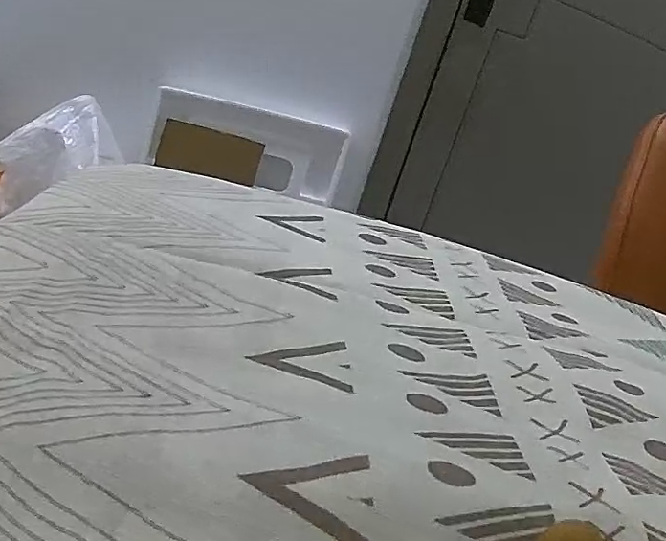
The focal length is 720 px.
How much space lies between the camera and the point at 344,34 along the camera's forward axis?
5.271 feet

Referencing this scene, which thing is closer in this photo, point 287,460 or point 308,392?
point 287,460

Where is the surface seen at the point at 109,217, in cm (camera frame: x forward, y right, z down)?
(38.3, -12.4, -3.2)

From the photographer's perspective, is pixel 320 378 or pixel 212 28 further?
pixel 212 28

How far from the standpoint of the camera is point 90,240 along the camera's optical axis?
350mm

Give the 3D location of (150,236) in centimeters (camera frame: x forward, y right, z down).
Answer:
(37.7, -9.8, -2.0)

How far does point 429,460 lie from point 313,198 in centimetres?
149.1

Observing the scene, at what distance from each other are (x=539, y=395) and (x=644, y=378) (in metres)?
0.10

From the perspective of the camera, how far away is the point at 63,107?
1.50 m

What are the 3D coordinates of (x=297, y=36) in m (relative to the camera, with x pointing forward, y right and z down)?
(1.608, -0.084, -0.551)

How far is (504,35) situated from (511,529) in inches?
61.09

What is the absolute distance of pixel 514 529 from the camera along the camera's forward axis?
8.93 inches

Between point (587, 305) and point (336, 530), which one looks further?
point (587, 305)

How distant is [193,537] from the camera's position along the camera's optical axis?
0.19m

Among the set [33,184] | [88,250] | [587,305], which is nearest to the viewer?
[88,250]

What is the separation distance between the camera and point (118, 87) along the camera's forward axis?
1.65m

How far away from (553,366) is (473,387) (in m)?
0.06

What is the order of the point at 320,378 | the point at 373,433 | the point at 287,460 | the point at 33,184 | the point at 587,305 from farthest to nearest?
the point at 33,184, the point at 587,305, the point at 320,378, the point at 373,433, the point at 287,460

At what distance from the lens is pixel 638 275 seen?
68.9cm

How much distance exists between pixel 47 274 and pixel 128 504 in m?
0.15

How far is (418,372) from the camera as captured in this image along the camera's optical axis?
316 millimetres

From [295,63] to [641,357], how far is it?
53.49 inches

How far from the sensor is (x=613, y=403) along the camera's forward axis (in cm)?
33.5
